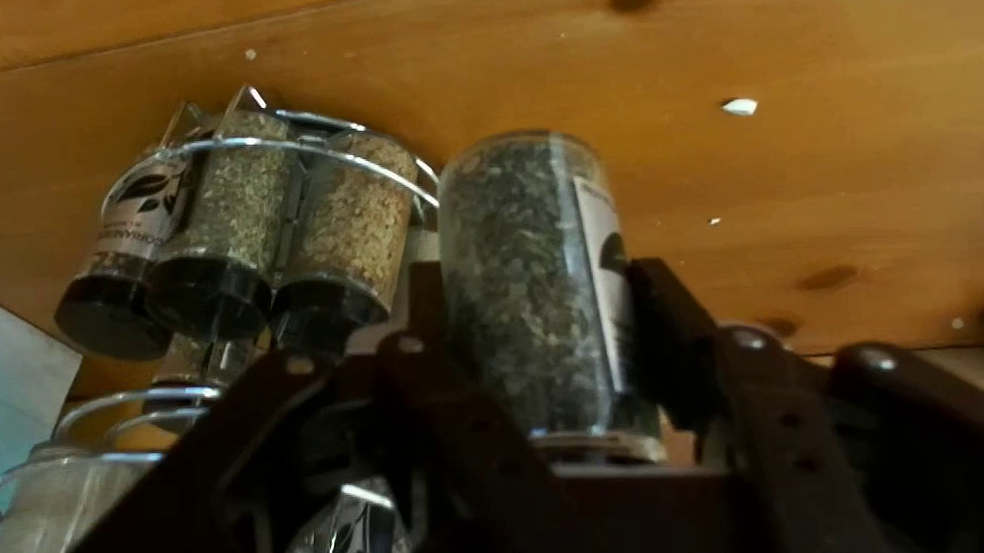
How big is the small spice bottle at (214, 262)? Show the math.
Actual span ≈ 7.5 cm
Opposite edges: (202, 340), (234, 148)
Span in the image = √((234 - 202)² + (340 - 148)²) = 195 px
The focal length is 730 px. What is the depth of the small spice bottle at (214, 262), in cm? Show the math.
Depth = focal length · actual span / span in the image = 730 · 7.5 / 195 = 28.1 cm
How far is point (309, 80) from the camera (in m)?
0.316
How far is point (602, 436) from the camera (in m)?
0.128
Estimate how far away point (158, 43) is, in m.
0.306
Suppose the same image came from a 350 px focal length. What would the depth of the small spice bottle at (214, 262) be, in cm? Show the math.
Depth = focal length · actual span / span in the image = 350 · 7.5 / 195 = 13.5 cm
